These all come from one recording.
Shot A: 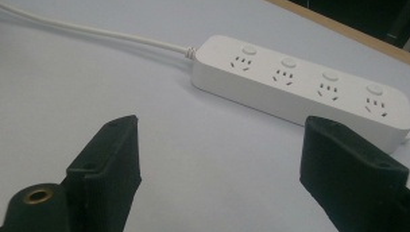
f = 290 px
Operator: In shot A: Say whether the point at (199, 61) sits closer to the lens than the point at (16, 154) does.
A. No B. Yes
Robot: A. No
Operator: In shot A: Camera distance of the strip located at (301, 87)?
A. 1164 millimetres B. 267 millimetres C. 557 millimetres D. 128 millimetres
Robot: B. 267 millimetres
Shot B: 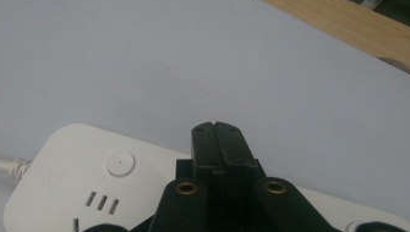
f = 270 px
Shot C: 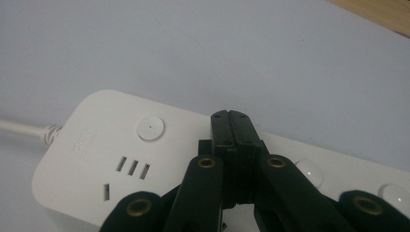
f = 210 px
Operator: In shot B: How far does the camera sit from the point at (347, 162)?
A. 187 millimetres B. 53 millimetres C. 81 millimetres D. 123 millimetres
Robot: A. 187 millimetres
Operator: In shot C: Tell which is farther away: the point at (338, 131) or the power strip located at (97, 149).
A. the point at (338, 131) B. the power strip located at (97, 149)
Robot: A. the point at (338, 131)
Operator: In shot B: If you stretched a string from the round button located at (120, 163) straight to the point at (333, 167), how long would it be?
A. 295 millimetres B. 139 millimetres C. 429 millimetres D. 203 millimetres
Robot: B. 139 millimetres
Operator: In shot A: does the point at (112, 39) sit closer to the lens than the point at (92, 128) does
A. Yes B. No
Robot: B. No
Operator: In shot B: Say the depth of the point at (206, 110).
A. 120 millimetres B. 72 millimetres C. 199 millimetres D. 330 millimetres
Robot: C. 199 millimetres
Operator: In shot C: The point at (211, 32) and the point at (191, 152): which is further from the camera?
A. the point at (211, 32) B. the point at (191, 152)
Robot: A. the point at (211, 32)
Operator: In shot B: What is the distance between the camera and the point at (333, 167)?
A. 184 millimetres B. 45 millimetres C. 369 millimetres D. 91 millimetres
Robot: A. 184 millimetres
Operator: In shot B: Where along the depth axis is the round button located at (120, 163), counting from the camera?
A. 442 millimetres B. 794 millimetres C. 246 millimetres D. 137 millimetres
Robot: D. 137 millimetres
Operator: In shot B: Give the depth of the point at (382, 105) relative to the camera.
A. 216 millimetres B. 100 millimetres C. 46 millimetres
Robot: A. 216 millimetres
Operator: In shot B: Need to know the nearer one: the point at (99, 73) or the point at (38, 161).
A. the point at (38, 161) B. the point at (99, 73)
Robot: A. the point at (38, 161)
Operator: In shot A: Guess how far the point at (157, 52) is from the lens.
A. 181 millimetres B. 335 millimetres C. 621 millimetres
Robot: B. 335 millimetres
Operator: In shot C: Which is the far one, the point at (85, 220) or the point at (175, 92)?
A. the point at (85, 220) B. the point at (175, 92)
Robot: B. the point at (175, 92)
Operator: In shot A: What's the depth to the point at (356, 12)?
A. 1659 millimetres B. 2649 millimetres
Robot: A. 1659 millimetres
